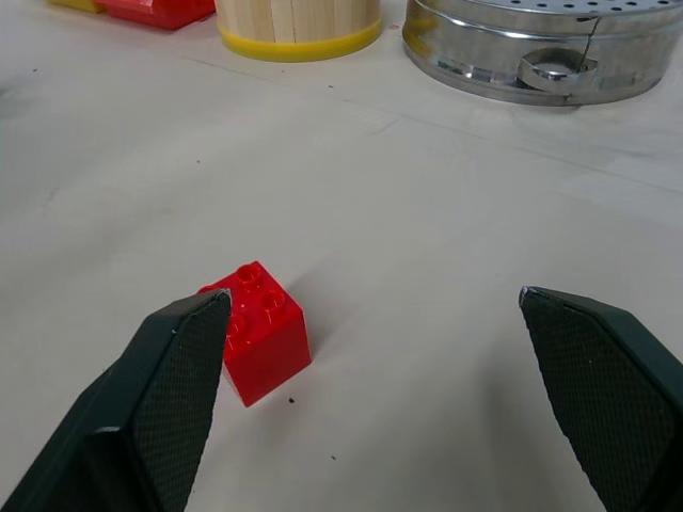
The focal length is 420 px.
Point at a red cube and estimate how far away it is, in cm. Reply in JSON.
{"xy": [267, 351], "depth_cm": 13.1}
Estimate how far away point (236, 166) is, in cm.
24.9
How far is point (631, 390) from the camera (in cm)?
6.6
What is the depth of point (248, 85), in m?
0.327
